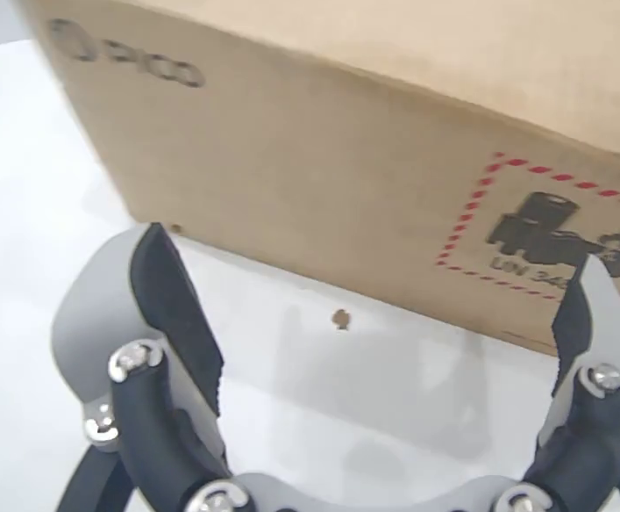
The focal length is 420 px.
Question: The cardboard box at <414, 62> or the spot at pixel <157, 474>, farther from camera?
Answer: cardboard box at <414, 62>

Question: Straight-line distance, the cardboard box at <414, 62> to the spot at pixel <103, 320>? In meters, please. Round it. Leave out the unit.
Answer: 0.11

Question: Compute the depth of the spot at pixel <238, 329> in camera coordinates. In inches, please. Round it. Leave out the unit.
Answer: 10

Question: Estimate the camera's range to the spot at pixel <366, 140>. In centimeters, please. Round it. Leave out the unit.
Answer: 15

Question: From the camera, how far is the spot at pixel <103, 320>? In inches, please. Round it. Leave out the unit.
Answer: 3

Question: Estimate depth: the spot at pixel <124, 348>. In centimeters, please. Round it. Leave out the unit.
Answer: 9

